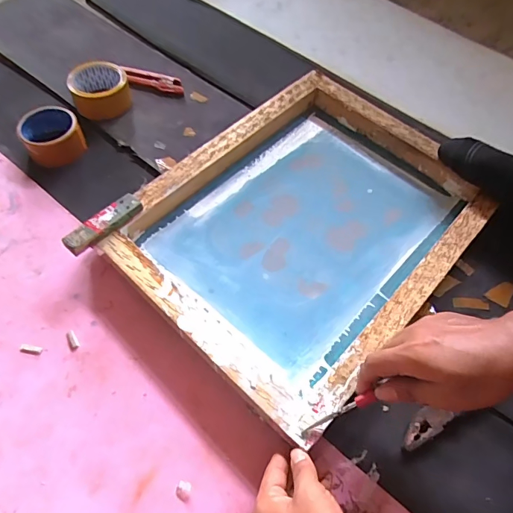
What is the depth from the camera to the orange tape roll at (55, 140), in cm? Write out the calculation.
Edge pixels: (39, 107), (63, 165)
Actual size across the line of sight: about 9.8 cm
Size in the image = sqrt((63 - 39)^2 + (165 - 107)^2) = 63 px
Focal length: about 420 px
Depth = focal length * actual size / size in the image = 420 * 9.8 / 63 = 65.3 cm
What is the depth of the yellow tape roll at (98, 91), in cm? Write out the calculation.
Edge pixels: (66, 85), (129, 85)
Actual size across the line of sight: about 10.6 cm
Size in the image = 129 - 66 = 63 px
Depth = focal length * actual size / size in the image = 420 * 10.6 / 63 = 70.7 cm
